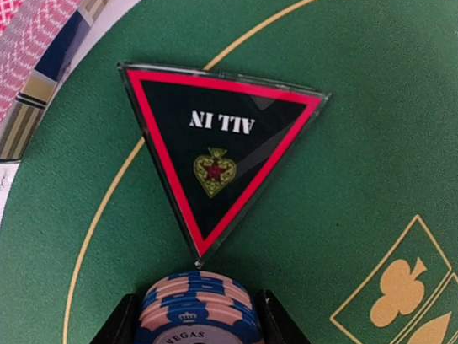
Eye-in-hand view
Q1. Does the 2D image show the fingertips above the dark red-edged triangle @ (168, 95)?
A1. no

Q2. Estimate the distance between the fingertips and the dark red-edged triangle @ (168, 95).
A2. 7.2 centimeters

